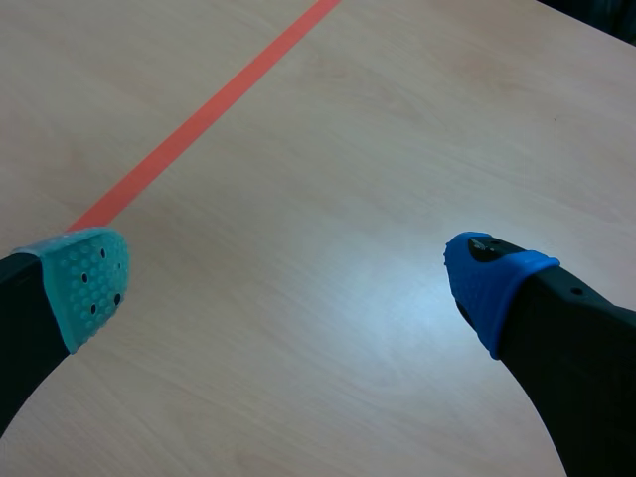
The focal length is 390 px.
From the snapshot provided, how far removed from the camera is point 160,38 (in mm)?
386

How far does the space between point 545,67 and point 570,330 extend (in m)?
0.48

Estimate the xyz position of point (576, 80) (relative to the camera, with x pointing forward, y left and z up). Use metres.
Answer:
(0.446, -0.294, 0.181)

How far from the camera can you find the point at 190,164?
1.078ft

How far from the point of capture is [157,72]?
0.37 m

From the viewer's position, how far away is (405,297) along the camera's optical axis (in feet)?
1.00

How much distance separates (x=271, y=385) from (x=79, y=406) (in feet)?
0.40

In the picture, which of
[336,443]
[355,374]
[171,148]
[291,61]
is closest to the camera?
[336,443]

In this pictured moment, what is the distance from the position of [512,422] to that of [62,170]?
0.39 m

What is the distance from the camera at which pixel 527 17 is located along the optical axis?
487mm

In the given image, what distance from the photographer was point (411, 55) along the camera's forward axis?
427 mm

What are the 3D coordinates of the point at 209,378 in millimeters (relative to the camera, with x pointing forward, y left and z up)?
(260, 77, -95)

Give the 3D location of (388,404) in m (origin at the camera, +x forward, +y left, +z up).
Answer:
(0.268, -0.044, -0.117)

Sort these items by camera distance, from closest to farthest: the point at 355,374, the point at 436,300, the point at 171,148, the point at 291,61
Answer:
the point at 355,374, the point at 436,300, the point at 171,148, the point at 291,61

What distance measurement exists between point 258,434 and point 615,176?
0.41m

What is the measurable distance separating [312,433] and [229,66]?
337 mm

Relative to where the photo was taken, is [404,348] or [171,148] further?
[171,148]

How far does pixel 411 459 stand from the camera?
0.26 m

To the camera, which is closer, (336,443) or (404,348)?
(336,443)

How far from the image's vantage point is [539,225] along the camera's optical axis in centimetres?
35.2

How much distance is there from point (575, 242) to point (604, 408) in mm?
338

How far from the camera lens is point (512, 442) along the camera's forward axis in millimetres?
268

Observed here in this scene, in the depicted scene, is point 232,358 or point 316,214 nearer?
point 232,358
